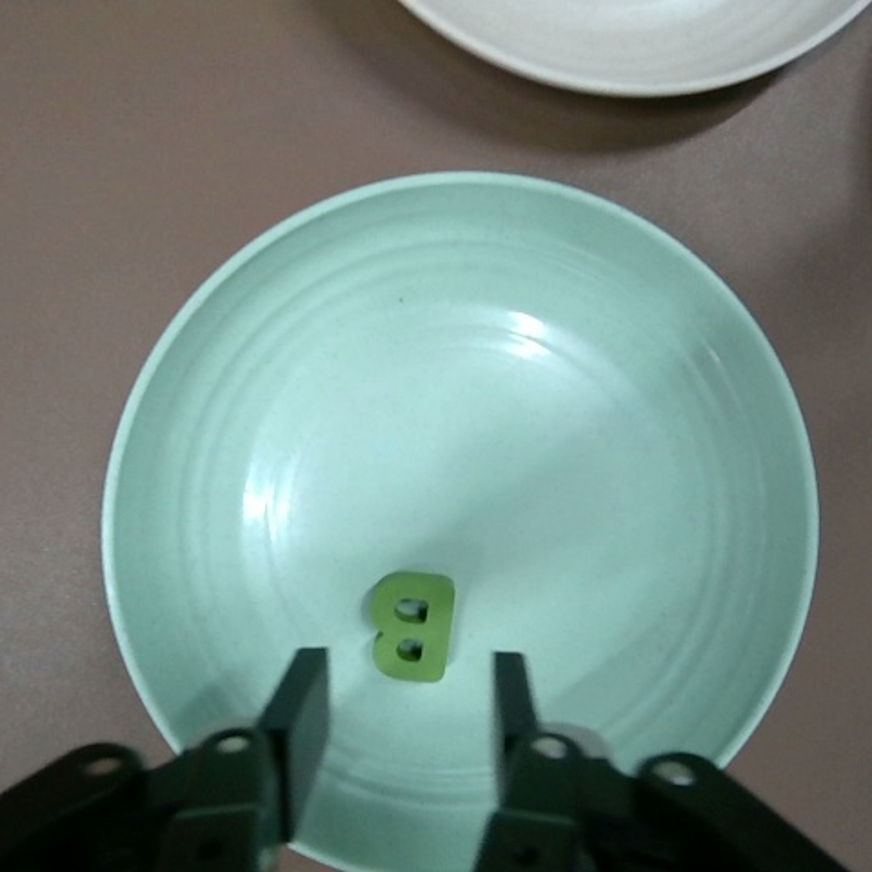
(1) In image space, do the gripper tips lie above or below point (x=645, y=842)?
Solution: above
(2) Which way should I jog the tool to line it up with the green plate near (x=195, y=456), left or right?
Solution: left
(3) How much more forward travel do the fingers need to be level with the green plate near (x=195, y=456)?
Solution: 4.1 centimetres
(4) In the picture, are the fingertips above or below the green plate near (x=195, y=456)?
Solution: below
